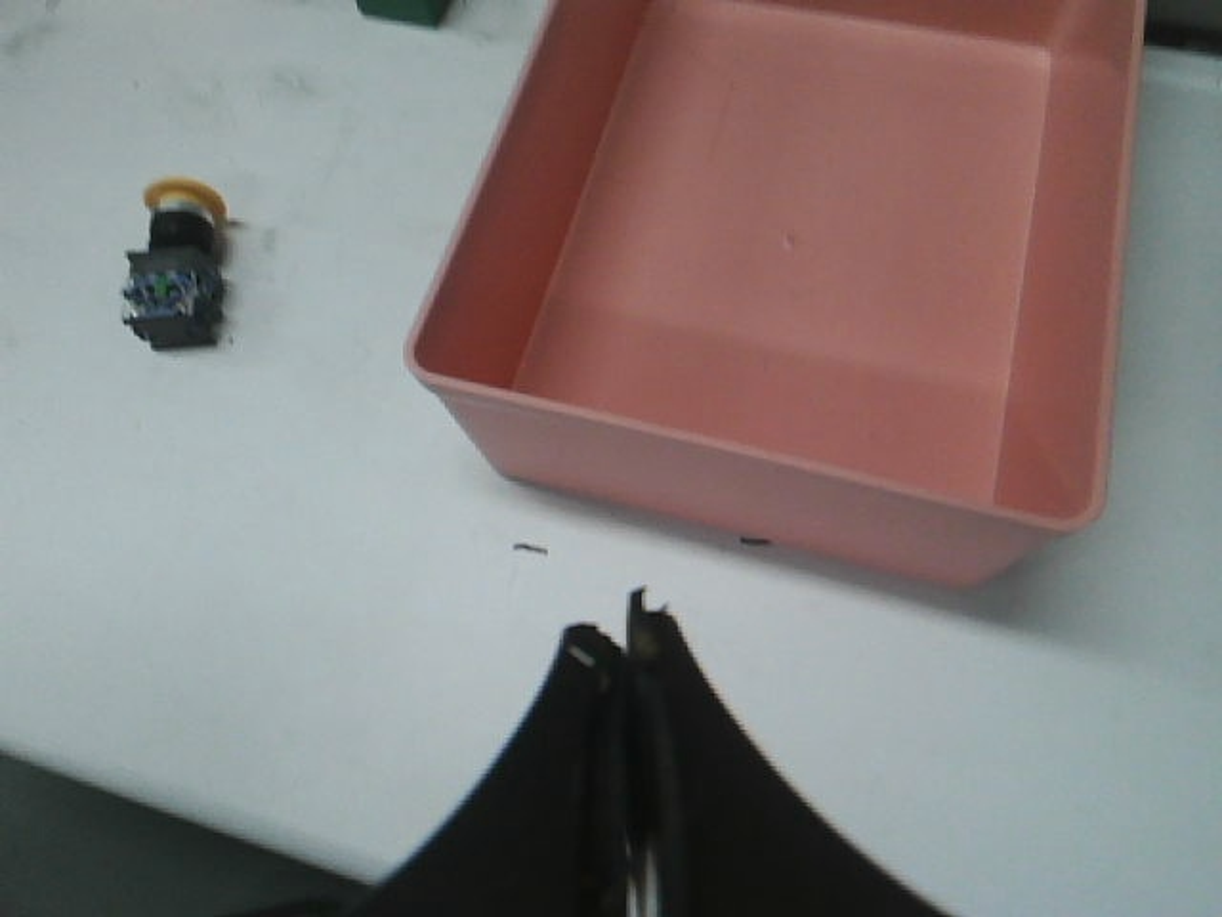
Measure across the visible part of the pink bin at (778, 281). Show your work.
Real span ≈ 23.8 cm
Edges: (453, 245), (1118, 297)
Span in the image = sqrt((1118 - 453)^2 + (297 - 245)^2) = 667 px
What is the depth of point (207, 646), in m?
0.408
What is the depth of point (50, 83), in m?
0.554
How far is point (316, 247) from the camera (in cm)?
49.3
